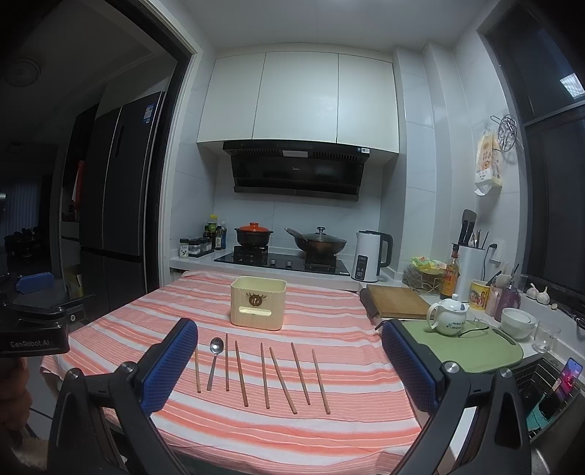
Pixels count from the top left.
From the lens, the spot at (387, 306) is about 70 cm away.
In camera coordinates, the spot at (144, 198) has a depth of 109 cm.
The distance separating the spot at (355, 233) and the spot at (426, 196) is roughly 67 cm.
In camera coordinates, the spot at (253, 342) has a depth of 57 cm.
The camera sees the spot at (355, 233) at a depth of 163 cm.
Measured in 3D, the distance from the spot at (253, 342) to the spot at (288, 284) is 53 cm.
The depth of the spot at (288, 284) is 108 cm.
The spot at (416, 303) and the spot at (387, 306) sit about 14 cm from each other.
